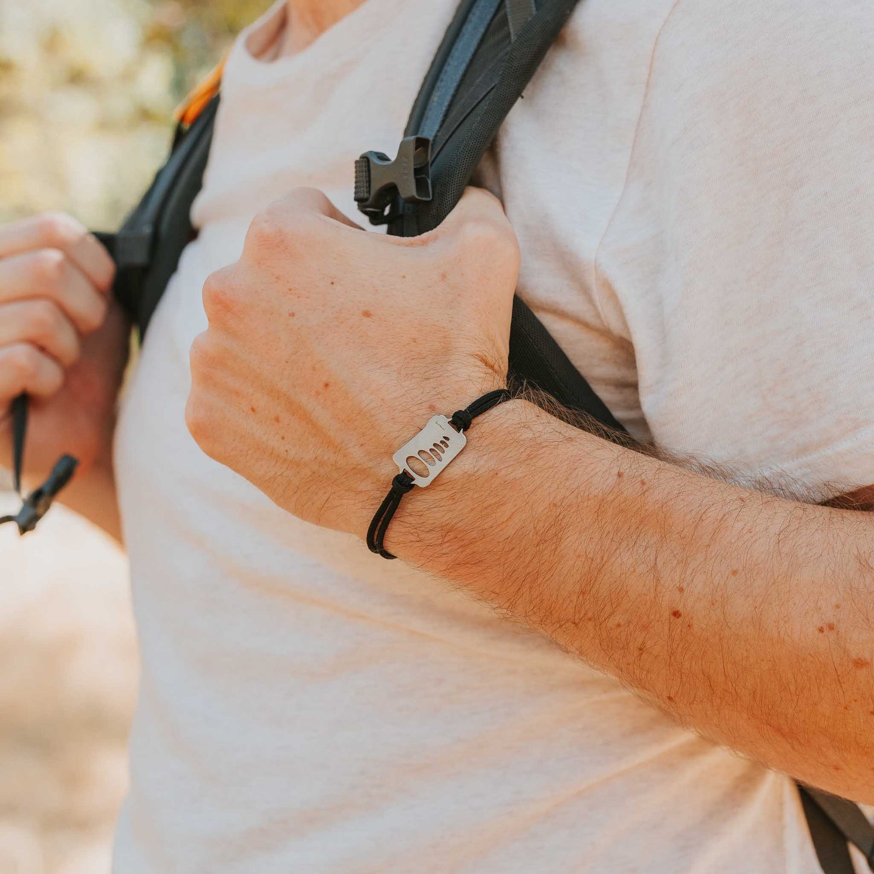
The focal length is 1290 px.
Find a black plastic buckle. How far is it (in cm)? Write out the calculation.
Position in the image: (393, 180)
Endpoints: (360, 210), (430, 145)
Span in pixels = √((430 − 360)² + (210 − 145)²) = 96 px
Real span ≈ 3.2 cm
Distance from the camera = focal length × real span / span in pixels = 1290 × 3.2 / 96 = 43.0 cm
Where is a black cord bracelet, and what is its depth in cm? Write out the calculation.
Position in the image: (428, 458)
Endpoints: (367, 547), (500, 388)
Span in pixels = √((500 − 367)² + (547 − 388)²) = 207 px
Real span ≈ 6.5 cm
Distance from the camera = focal length × real span / span in pixels = 1290 × 6.5 / 207 = 40.5 cm
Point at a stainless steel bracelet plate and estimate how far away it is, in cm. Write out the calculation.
Position in the image: (430, 450)
Endpoints: (402, 473), (455, 429)
Span in pixels = √((455 − 402)² + (473 − 429)²) = 69 px
Real span ≈ 2.1 cm
Distance from the camera = focal length × real span / span in pixels = 1290 × 2.1 / 69 = 39.3 cm
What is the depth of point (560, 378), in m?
0.43
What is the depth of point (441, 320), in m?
0.42
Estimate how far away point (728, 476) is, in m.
0.41
